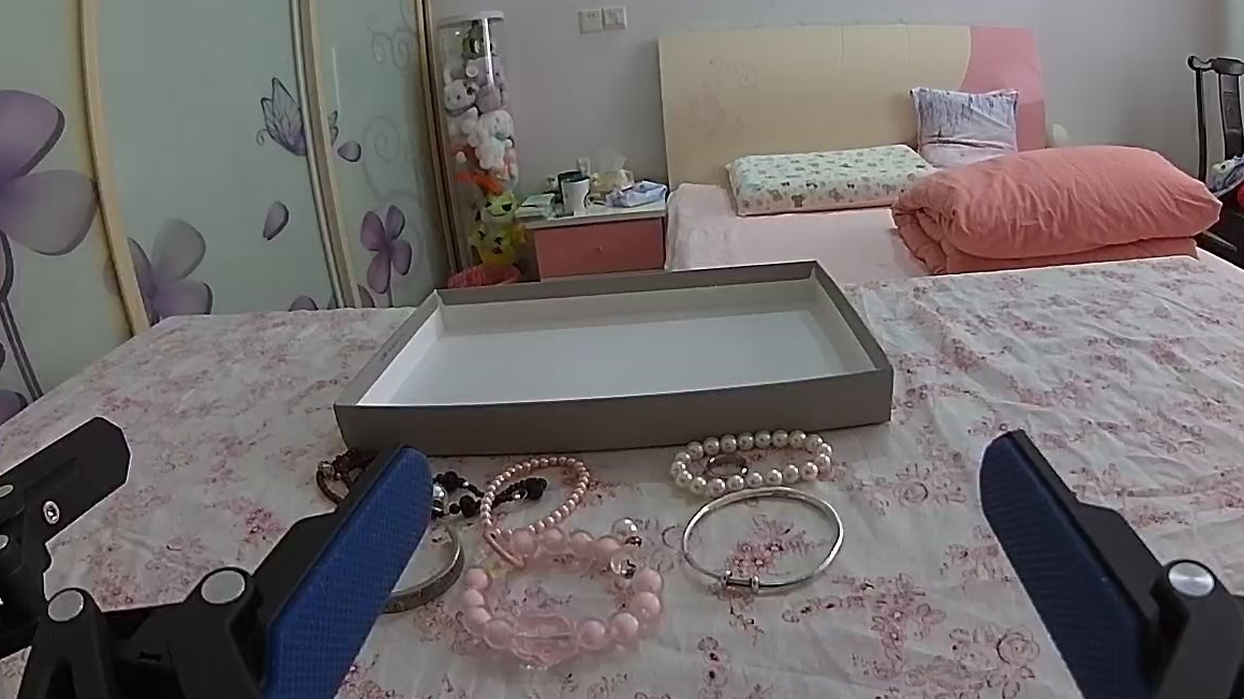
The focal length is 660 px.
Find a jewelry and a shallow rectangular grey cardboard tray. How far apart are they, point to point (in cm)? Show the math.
Jewelry: at (711, 467), depth: about 33.1 cm
Shallow rectangular grey cardboard tray: at (860, 396), depth: about 34.8 cm
Gap in the image plane: about 8.8 cm
Depth gap = 34.8 - 33.1 = 1.7 cm
Straight-line distance = sqrt(gap in the image plane^2 + depth gap^2) = sqrt(8.8^2 + 1.7^2) = 9.0 cm
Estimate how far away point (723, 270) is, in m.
0.541
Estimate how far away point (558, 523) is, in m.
0.291
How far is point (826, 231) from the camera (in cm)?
177.2
